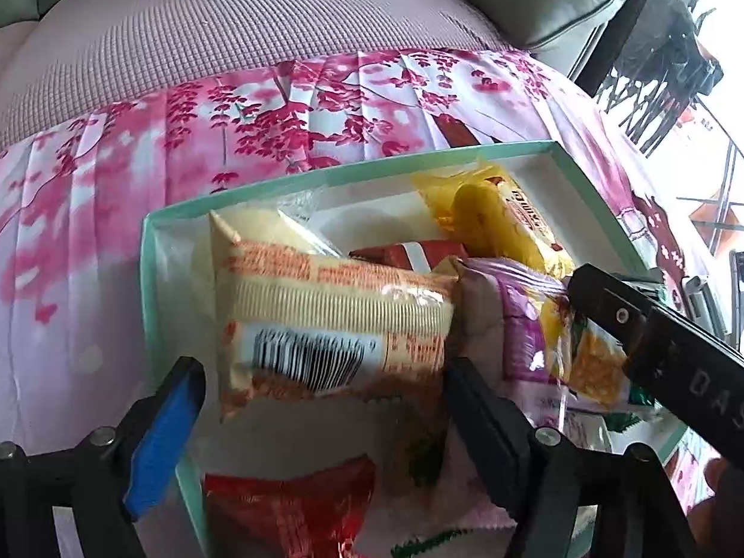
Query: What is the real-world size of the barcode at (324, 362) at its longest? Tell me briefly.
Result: Roughly 0.032 m at its longest.
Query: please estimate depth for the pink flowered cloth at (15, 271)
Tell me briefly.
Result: Close to 0.175 m.
